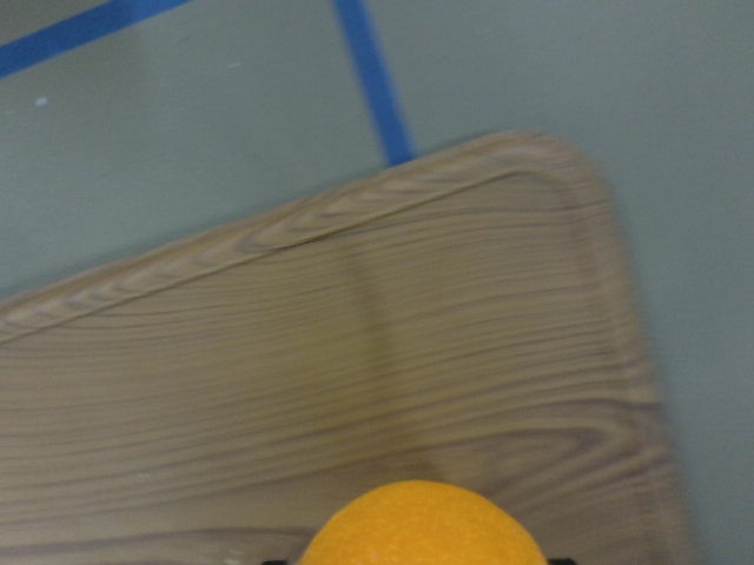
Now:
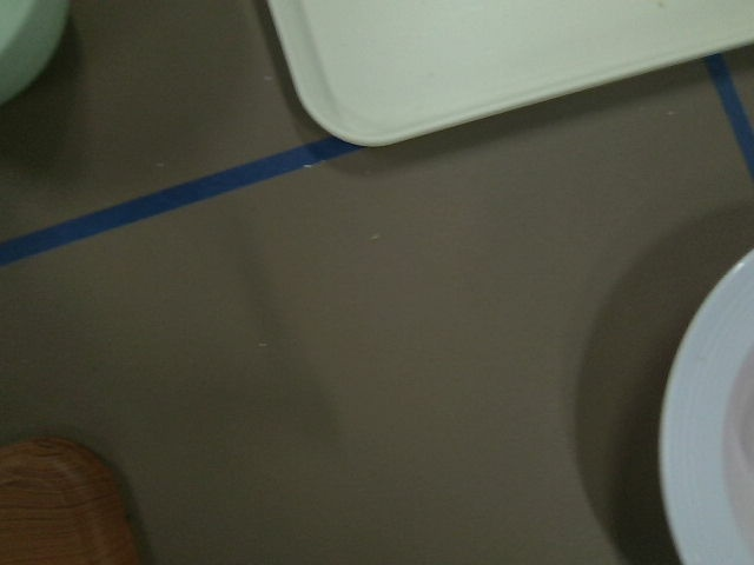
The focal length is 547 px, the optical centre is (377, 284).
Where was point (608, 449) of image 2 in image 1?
out of view
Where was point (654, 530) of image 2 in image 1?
out of view
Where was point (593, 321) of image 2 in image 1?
out of view
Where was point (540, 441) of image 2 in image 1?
out of view
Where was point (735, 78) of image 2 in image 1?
out of view
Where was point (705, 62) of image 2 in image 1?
out of view
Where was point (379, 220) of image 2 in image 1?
out of view
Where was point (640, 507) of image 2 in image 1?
out of view
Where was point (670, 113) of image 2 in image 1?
out of view
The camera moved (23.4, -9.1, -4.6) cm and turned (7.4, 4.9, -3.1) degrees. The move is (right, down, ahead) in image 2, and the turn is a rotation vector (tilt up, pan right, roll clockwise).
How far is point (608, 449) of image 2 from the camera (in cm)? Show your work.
Match in image 1: out of view, so can't triangulate
Depth ≈ 25.4 cm
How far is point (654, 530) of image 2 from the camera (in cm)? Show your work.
Match in image 1: out of view, so can't triangulate
Depth ≈ 25.2 cm
